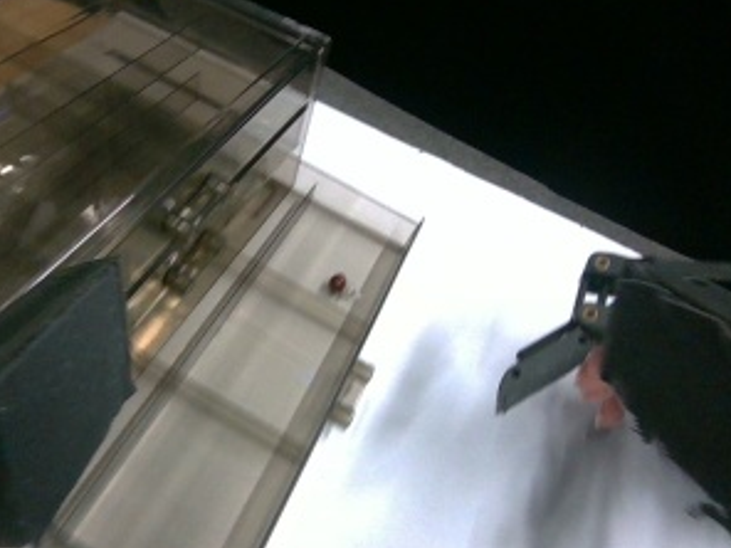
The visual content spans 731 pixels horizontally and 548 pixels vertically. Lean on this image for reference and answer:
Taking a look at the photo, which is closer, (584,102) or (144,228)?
(144,228)

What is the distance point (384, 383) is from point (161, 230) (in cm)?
13.9

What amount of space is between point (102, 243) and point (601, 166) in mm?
1360

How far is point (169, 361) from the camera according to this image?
0.805ft

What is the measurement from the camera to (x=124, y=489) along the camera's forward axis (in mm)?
209

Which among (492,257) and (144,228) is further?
(492,257)

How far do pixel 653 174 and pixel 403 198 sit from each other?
114.5 cm

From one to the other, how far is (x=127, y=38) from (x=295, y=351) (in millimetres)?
191

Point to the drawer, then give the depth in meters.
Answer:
(287, 376), 0.260 meters

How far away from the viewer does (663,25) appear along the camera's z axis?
106.9 centimetres

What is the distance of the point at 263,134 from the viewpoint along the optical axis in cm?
24.0

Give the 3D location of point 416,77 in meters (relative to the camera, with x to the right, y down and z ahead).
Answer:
(0.127, -0.503, 1.380)

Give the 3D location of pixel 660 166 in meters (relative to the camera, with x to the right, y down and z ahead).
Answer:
(0.667, -0.245, 1.275)

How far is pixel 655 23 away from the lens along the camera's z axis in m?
1.072

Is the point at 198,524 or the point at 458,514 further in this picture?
the point at 458,514

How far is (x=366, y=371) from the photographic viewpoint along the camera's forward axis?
0.889 ft

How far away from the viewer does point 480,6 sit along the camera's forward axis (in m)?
1.190

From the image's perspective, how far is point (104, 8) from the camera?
273 millimetres
